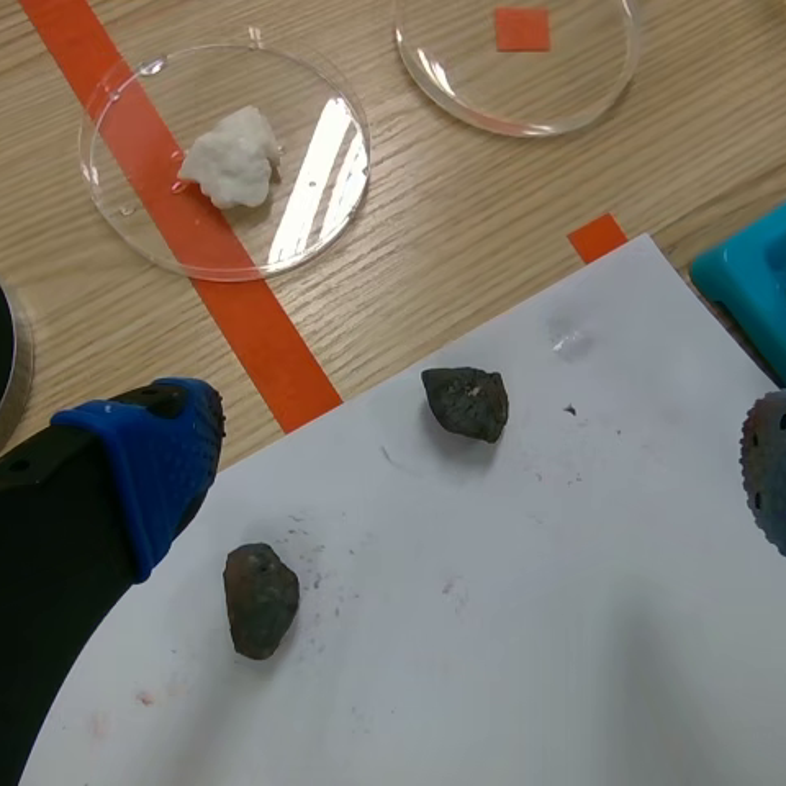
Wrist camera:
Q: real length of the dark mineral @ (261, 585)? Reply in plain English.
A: It measures roughly 2.8 centimetres.
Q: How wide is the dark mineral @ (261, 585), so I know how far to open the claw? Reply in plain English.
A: 1.8 centimetres wide.
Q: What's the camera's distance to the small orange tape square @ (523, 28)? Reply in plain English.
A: I'd say 24.0 centimetres.
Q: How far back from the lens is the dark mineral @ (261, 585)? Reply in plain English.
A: I'd estimate 15.9 centimetres.
